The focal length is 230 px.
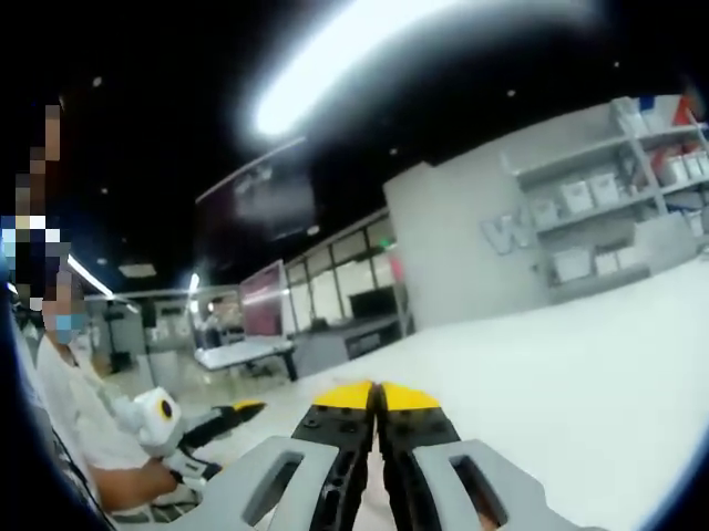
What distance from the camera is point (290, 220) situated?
66.1cm

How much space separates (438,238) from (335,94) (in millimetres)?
2145

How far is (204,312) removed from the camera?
406.8cm

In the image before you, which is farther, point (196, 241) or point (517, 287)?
point (517, 287)

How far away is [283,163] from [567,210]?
2.30 m

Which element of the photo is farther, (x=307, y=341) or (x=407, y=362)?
(x=307, y=341)

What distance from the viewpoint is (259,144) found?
83.09 inches

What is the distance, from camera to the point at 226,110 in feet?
4.83

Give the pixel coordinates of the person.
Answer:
(78, 409)

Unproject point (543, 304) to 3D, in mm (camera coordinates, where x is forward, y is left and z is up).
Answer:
(2147, -1988, -341)

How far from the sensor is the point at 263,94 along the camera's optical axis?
4.839ft

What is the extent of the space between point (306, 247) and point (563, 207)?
187.89 inches

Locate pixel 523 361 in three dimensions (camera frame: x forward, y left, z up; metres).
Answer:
(0.422, -0.346, -0.194)

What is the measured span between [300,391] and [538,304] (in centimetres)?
267.2

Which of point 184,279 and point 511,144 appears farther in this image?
point 184,279

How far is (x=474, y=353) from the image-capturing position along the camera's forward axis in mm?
604

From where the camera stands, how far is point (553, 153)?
192.8 centimetres

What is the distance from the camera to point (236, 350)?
2.084ft
